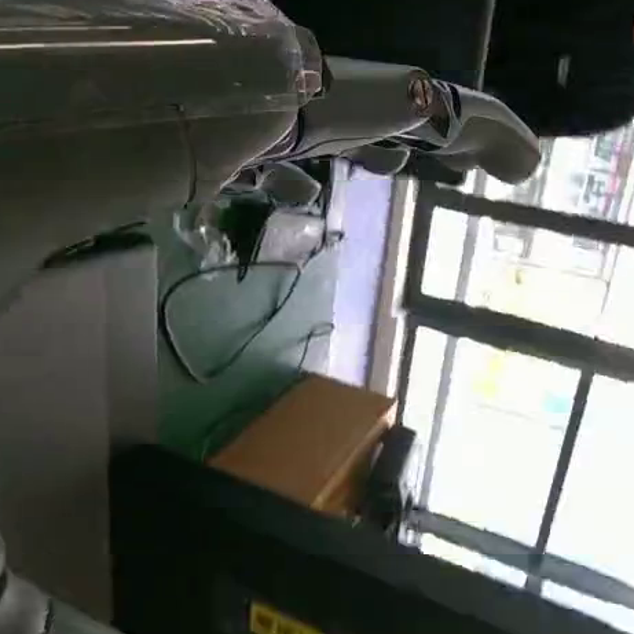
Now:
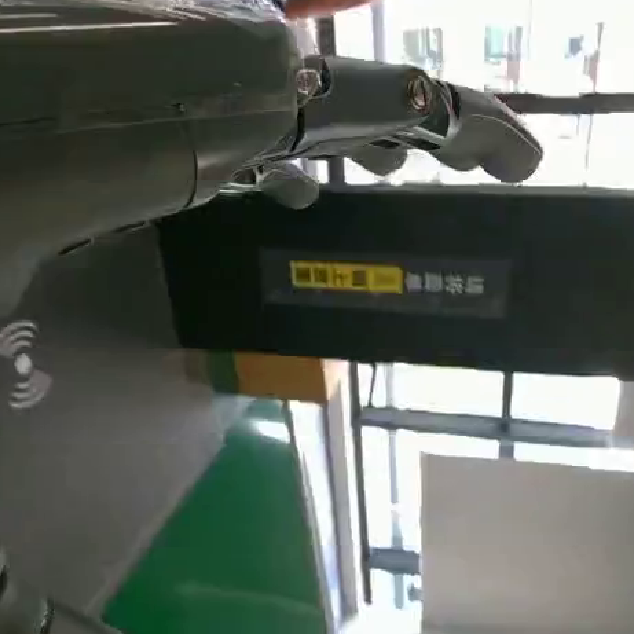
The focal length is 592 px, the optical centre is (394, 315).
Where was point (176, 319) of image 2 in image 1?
[115, 602]
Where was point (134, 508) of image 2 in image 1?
out of view
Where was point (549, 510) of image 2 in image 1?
out of view
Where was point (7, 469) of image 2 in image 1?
out of view
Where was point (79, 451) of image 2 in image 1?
out of view
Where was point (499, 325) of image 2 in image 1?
out of view
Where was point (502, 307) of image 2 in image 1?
out of view
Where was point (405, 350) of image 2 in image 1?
out of view
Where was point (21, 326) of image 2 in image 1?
out of view
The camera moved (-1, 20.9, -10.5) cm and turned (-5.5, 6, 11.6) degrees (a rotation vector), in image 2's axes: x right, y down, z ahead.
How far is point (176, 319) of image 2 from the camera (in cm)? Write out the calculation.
Same point in image 1: (115, 602)
Lens distortion: small
Corrected for the turn = (115, 602) rotated by (5.5, -6, -11.6) degrees = (110, 603)
Shift in y = 603 - 319 = 284 px
Pixels from centre = 603 - 315 = 288 px
Depth = (focal length · move down - pixels from centre · move ahead) / shift = (592 · 20.9 - 288 · (-10.5)) / 284 = (12372.8 - (-3024)) / 284 = 15396.8 / 284 = 54.2 cm
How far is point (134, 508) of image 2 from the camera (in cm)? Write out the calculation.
Same point in image 1: out of view, so can't triangulate
Depth by eye ≈ 50.4 cm
